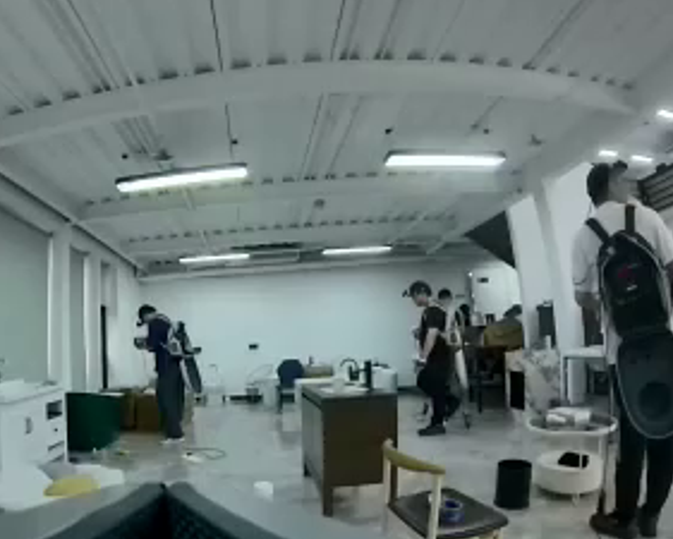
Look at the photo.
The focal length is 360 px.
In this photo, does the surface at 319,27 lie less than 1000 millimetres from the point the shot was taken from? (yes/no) No.
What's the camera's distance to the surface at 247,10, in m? 1.854
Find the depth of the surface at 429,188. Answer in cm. 465.7
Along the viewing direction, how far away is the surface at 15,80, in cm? 160.5
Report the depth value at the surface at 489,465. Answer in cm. 293.7
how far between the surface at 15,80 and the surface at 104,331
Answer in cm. 380.5
